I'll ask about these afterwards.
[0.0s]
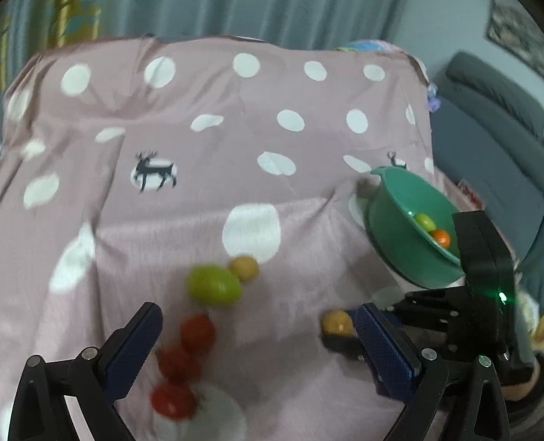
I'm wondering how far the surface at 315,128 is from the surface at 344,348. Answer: About 0.501 metres, straight-line.
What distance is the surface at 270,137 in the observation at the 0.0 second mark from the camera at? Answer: About 0.453 metres.
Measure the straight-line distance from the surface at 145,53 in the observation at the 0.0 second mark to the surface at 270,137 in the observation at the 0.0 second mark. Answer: It comes to 0.332 metres.
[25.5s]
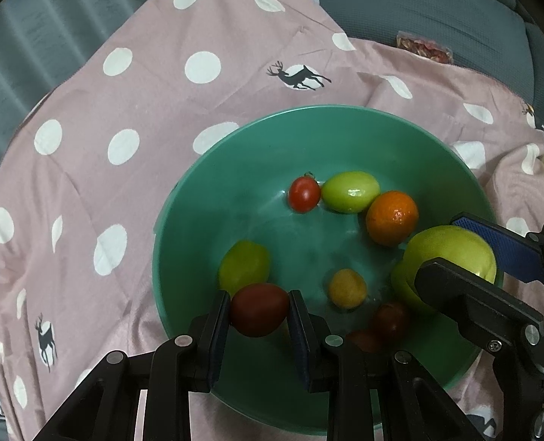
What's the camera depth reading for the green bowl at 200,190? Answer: Looks like 0.160 metres.
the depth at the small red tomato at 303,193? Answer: Depth: 0.191 metres.
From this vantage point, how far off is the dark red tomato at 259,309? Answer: 0.102 metres from the camera.
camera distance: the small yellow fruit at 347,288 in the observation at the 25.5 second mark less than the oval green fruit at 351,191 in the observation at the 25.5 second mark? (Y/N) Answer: Y.
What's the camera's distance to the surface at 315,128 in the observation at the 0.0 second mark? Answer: I'd say 0.537 metres.
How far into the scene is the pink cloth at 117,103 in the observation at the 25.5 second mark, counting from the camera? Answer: Around 0.323 metres.
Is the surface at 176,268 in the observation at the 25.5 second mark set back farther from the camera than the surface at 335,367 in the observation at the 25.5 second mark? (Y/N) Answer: Y.
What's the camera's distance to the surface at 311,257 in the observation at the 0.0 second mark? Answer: Estimated at 0.245 metres.
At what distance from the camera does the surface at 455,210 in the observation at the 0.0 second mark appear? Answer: 0.322 metres from the camera.
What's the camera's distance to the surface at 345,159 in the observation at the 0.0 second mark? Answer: About 0.482 metres.
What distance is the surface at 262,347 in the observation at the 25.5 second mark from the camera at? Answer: Estimated at 0.137 metres.
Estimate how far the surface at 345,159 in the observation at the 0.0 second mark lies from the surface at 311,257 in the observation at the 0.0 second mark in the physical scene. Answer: Around 0.317 metres.
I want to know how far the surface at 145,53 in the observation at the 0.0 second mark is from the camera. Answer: 0.337 metres from the camera.
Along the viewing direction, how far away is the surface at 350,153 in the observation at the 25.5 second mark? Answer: I'd say 0.186 metres.
